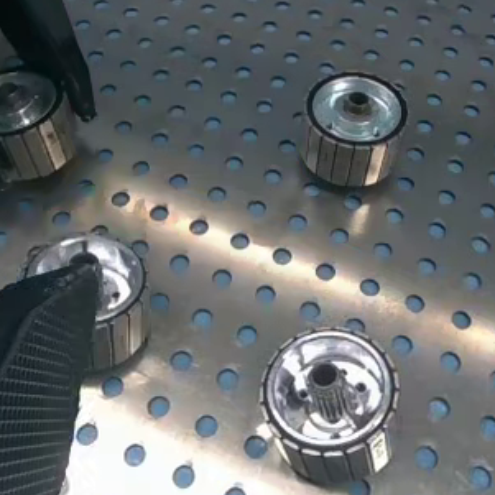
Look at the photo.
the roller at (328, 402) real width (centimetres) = 3.7
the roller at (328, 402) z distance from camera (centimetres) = 18.0
